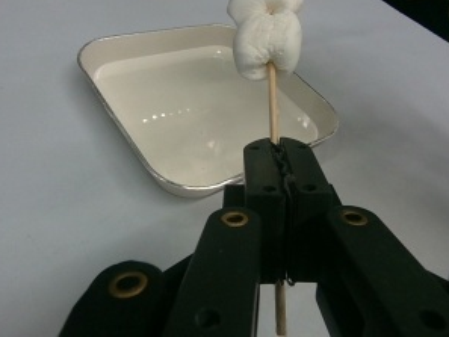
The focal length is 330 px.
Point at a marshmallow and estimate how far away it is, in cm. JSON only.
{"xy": [263, 6], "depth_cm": 14.9}
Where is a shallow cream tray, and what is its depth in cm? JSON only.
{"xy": [188, 111], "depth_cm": 23.8}
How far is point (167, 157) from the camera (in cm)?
20.5
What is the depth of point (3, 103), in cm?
20.4
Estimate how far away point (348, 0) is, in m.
0.467
